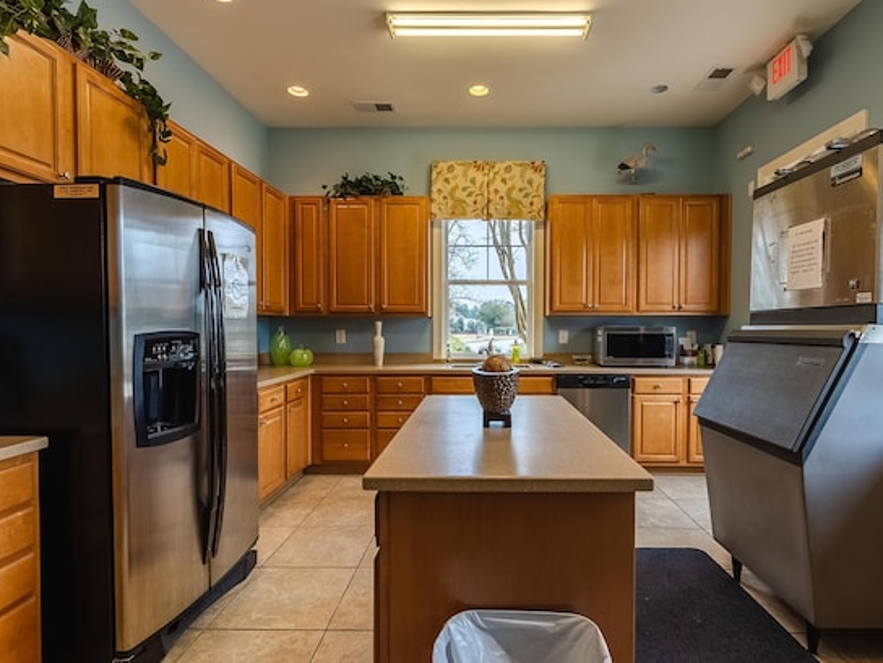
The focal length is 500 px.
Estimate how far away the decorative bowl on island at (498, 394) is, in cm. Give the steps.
Edges: (472, 375), (519, 375)
Actual span: about 16.5 cm
Span in the image = 519 - 472 = 47 px
Depth = focal length * actual span / span in the image = 500 * 16.5 / 47 = 175.5 cm
